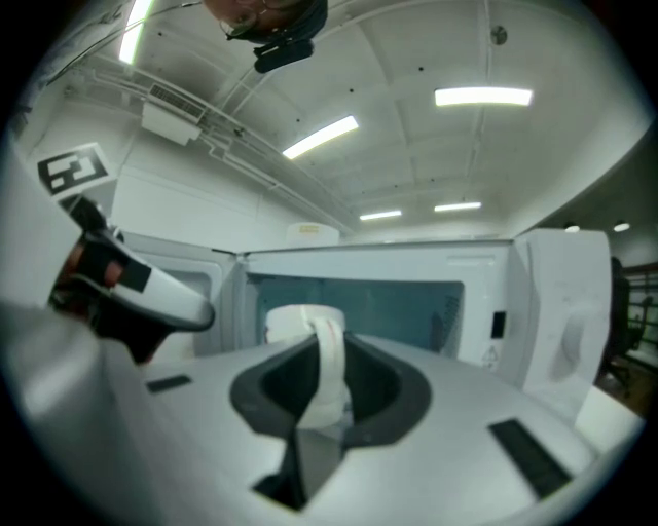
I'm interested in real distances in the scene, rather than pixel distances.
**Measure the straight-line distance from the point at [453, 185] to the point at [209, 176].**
Estimated: 5923 mm.

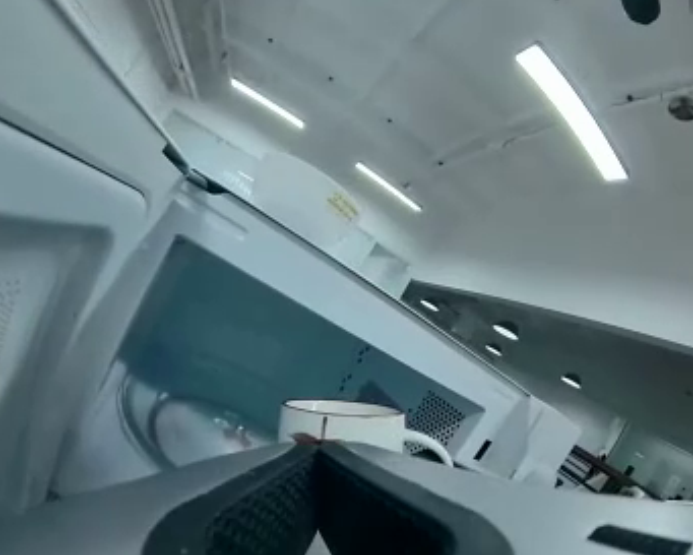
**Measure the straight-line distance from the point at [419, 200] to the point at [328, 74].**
Estimated: 2580 mm.

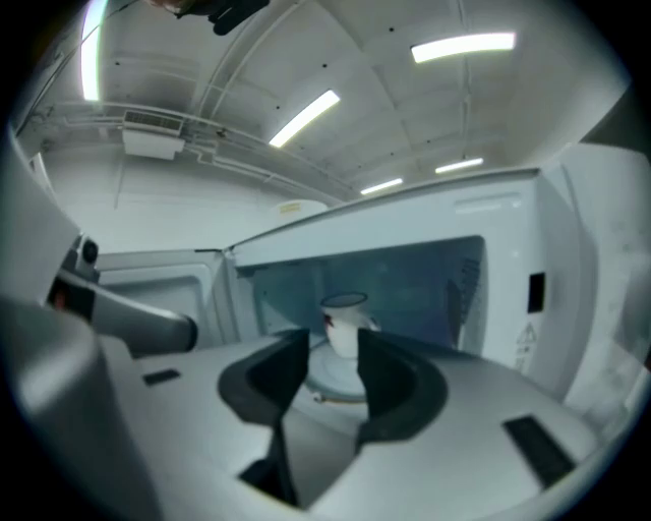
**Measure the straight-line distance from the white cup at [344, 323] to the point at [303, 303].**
Estimated: 163 mm.

